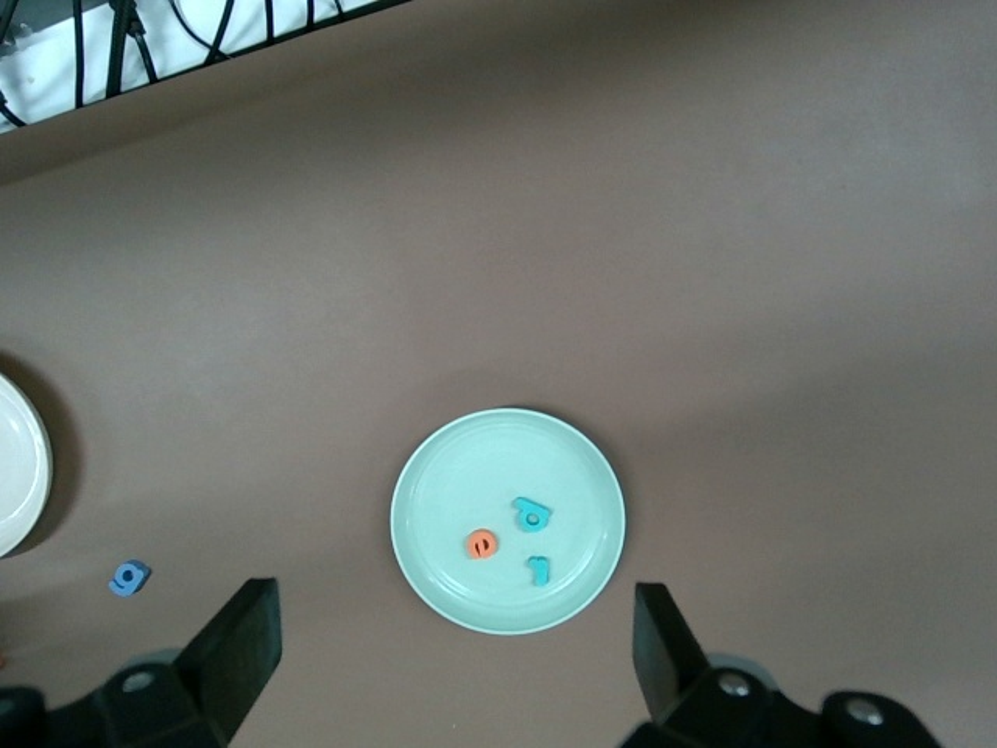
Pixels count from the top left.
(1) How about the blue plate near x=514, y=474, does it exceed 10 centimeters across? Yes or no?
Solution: yes
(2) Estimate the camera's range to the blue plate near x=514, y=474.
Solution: Its depth is about 52.6 centimeters.
